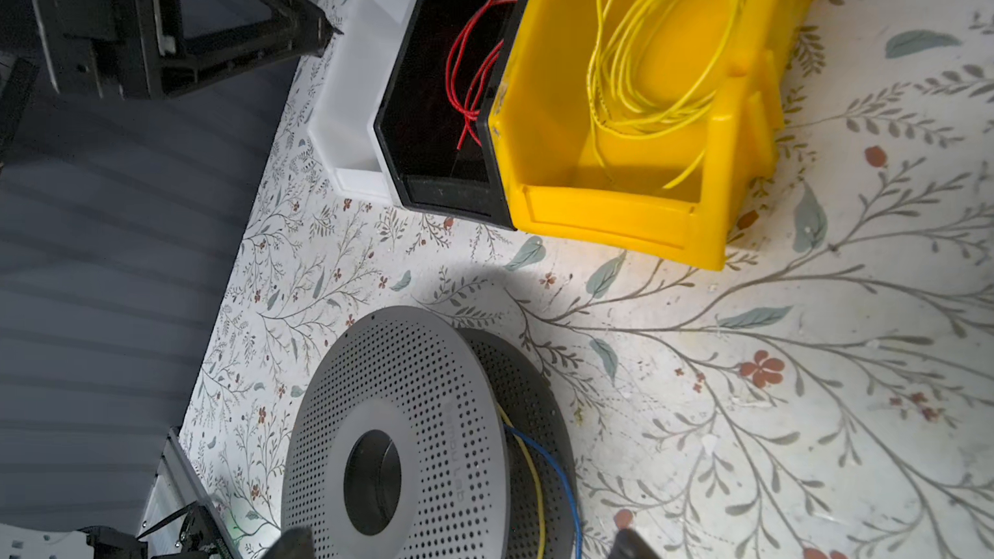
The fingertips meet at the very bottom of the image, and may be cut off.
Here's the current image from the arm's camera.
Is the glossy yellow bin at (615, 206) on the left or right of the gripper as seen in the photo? right
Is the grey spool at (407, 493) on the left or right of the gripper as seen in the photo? left
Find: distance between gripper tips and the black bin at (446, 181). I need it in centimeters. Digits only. 25.0
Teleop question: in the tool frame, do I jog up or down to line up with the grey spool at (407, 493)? down
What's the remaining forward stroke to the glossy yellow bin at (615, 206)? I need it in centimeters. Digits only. 15.2
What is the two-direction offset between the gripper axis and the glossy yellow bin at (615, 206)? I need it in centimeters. right: 7.9, up: 3.0
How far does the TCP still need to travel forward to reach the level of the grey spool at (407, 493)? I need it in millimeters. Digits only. 106
